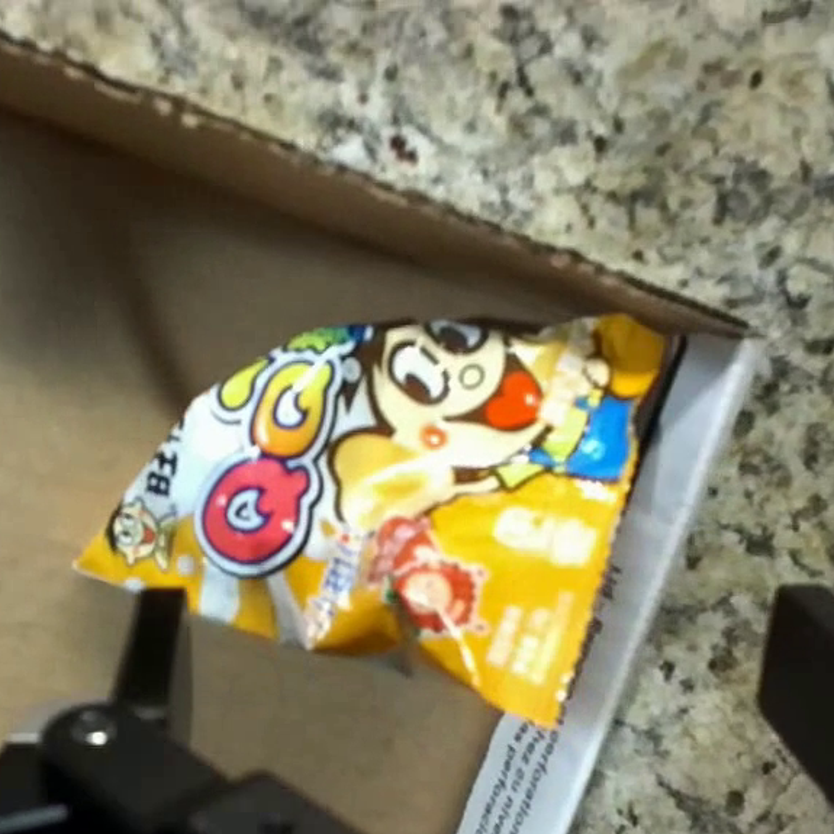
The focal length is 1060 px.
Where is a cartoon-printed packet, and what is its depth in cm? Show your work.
Location: (373, 498)
Endpoints: (316, 649), (420, 322)
Size in pixels = √((420 − 316)² + (649 − 322)²) = 343 px
True size ≈ 6.1 cm
Depth = focal length × true size / size in pixels = 1060 × 6.1 / 343 = 18.9 cm
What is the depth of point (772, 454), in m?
0.245
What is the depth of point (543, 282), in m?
0.219
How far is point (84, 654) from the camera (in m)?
0.231
